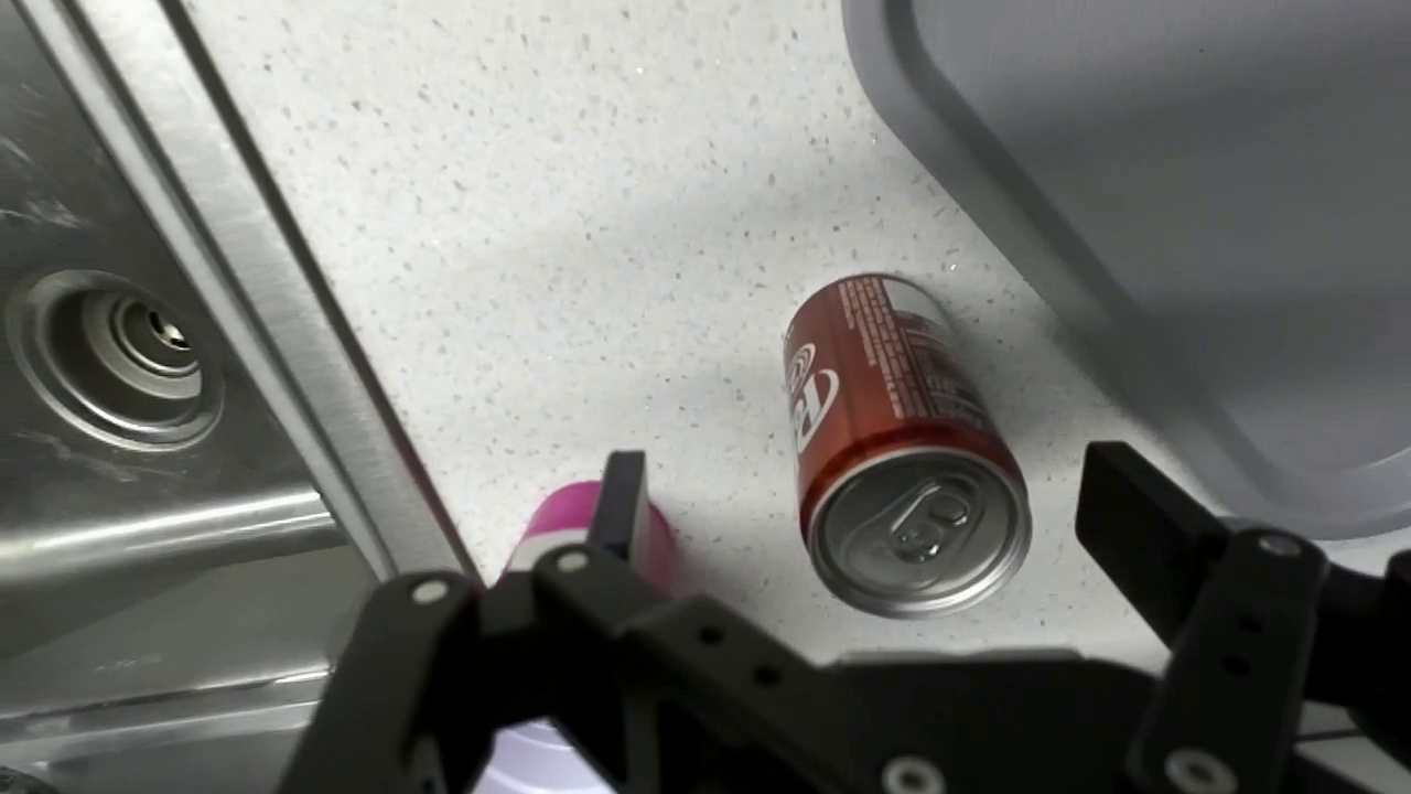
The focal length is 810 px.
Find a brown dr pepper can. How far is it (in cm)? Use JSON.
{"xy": [904, 441], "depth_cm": 18.2}
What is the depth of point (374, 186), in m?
0.266
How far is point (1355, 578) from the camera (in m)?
0.117
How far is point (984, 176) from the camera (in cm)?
24.1
